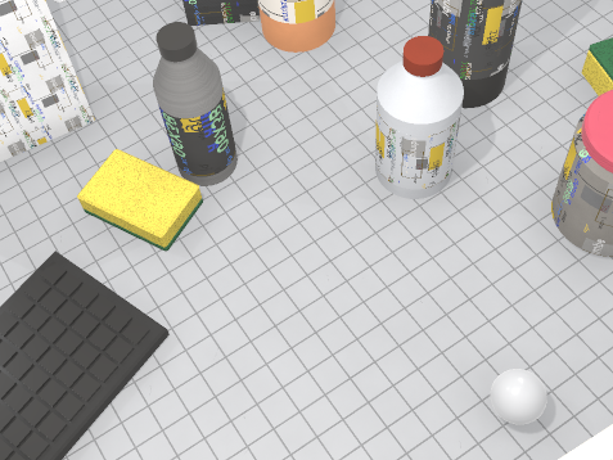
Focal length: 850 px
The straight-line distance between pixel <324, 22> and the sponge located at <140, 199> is 25.9 cm.
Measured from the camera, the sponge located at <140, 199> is 73.4 cm away.
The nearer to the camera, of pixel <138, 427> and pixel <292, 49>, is pixel <138, 427>.
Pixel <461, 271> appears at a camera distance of 71.0 cm.
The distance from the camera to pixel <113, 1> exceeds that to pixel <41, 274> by 19.3 cm.
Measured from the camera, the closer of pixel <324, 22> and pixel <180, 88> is pixel <180, 88>.
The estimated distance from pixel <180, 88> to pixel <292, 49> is 21.2 cm.
